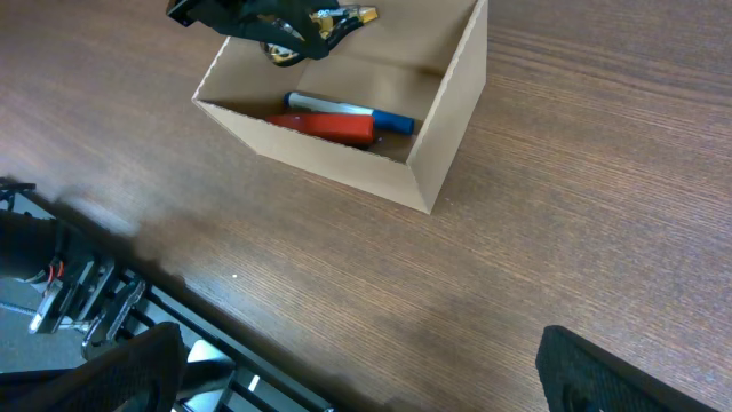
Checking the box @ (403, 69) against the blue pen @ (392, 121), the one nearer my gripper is the blue pen.
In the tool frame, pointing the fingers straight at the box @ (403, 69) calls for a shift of 3.7 cm right and 4.1 cm up.
